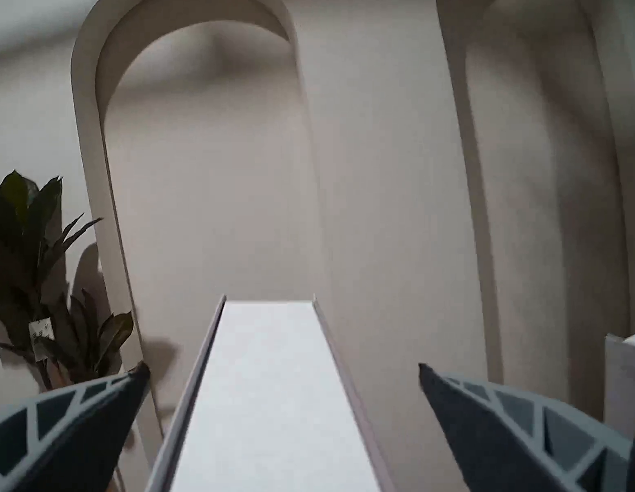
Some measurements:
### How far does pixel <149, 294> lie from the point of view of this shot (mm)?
1516 mm, roughly.

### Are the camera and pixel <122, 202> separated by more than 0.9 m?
Yes

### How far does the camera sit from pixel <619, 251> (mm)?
Roughly 1624 mm from the viewpoint.

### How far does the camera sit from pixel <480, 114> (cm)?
It's about 156.6 cm away.

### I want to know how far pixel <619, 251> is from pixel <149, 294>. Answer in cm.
Best guess: 198.8 cm.

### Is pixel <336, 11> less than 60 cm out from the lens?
No

